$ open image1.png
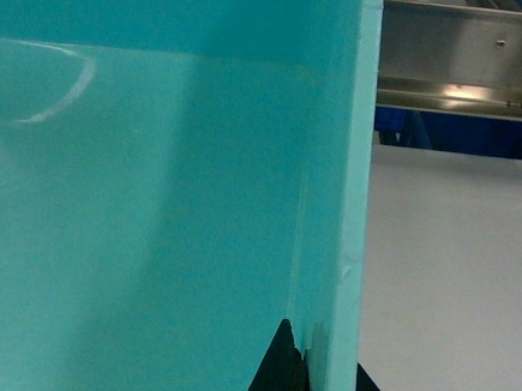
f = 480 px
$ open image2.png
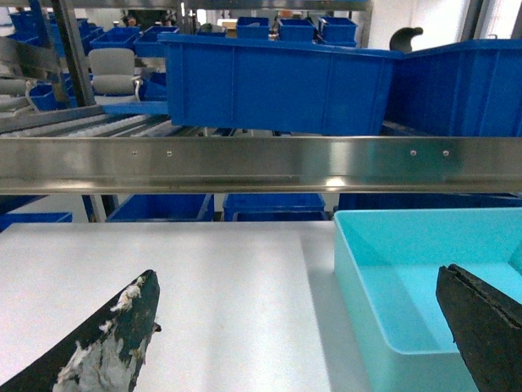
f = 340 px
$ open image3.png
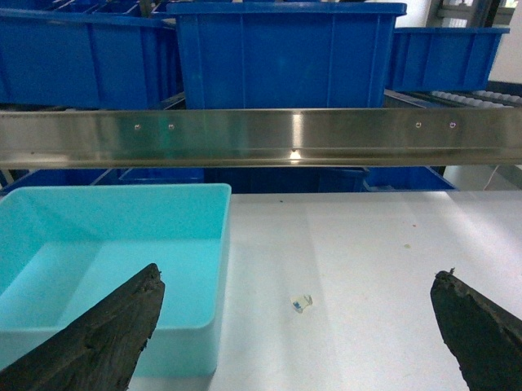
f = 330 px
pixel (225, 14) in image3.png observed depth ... 469 millimetres
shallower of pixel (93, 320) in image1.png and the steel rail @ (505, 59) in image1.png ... pixel (93, 320) in image1.png
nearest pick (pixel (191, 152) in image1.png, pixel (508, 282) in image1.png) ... pixel (191, 152) in image1.png
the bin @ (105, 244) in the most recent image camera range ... 508 millimetres
